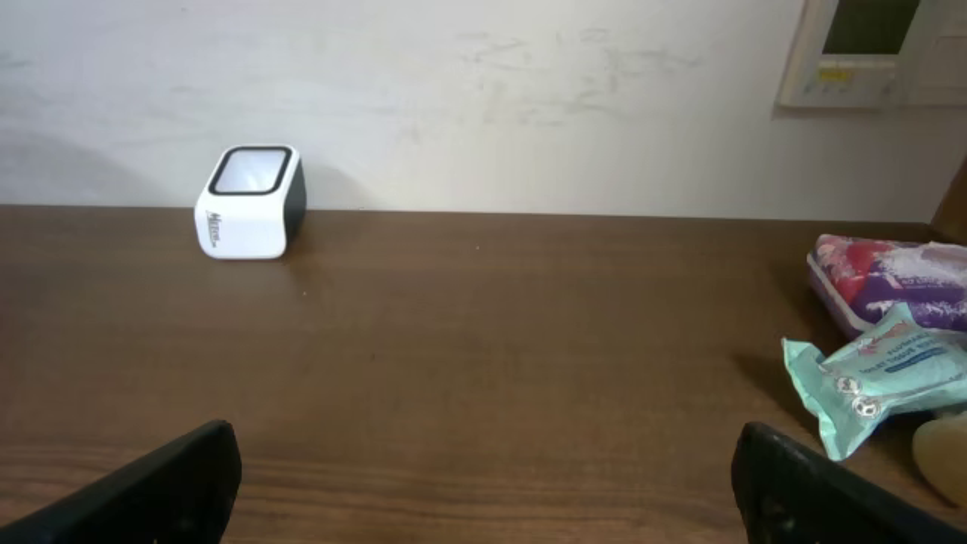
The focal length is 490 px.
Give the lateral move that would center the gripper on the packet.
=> The side offset from the fingertips to the packet works out to 260 millimeters to the right.
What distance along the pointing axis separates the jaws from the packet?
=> Looking down the gripper's axis, the fingertips are behind the packet by 180 millimeters.
